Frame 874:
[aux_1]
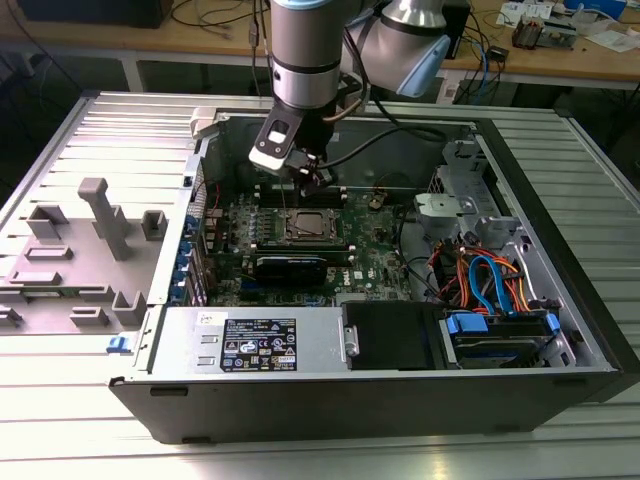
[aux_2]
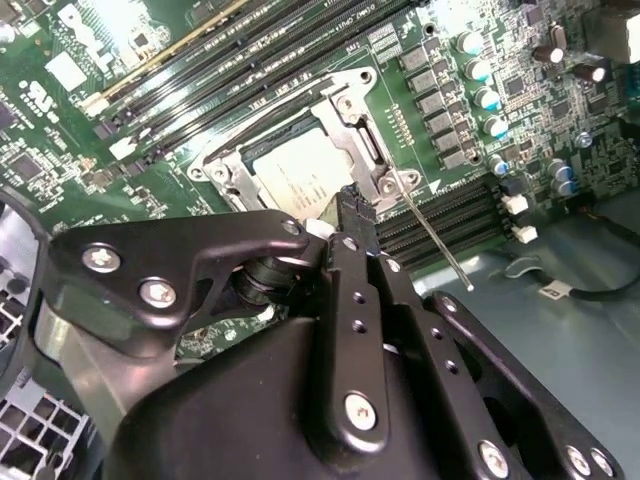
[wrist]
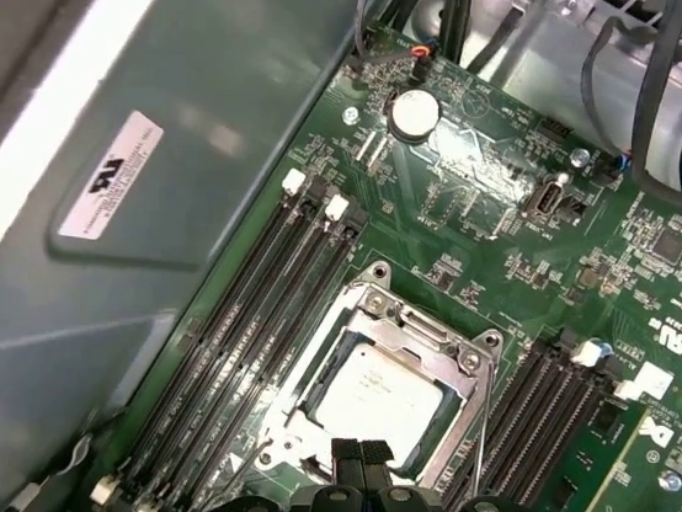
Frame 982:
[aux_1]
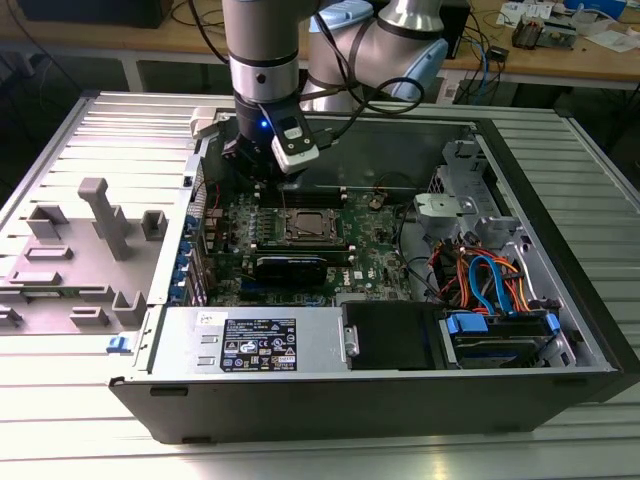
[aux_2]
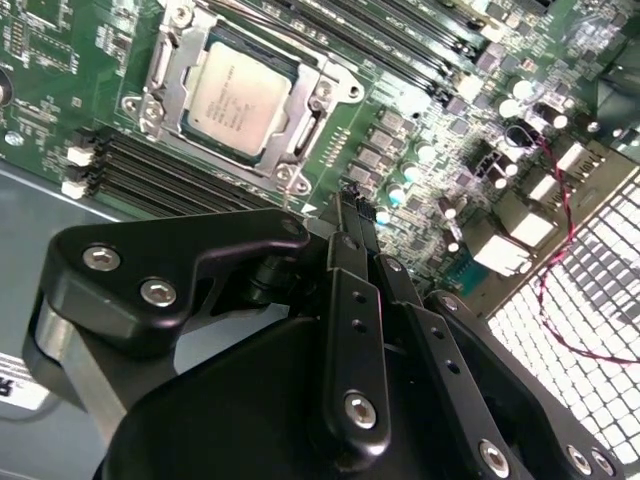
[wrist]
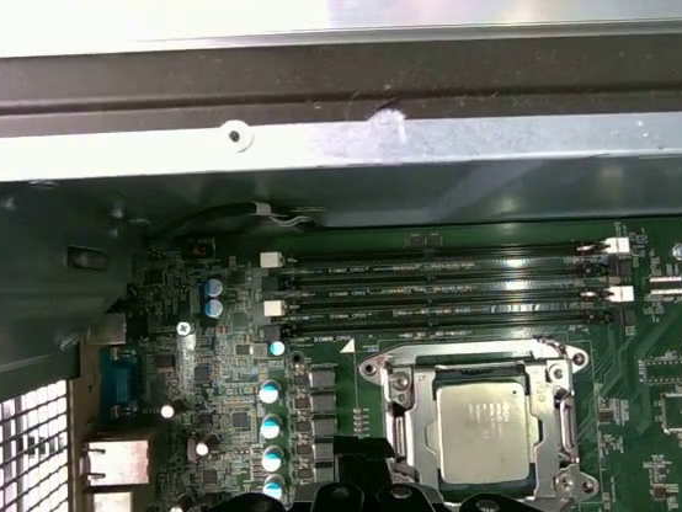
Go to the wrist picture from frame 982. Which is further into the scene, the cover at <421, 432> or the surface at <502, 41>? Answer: the cover at <421, 432>
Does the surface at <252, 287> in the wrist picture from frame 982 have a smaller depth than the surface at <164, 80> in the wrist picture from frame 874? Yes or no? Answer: no
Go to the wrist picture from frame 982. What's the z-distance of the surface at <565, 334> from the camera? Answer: ~22.3 cm
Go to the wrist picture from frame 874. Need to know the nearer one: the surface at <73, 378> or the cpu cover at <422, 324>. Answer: the surface at <73, 378>
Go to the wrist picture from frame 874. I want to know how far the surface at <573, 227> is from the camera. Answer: ~21.2 cm
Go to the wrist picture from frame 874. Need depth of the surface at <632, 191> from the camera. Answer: ~21.3 cm
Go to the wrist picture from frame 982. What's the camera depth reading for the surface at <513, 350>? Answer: ~21.9 cm
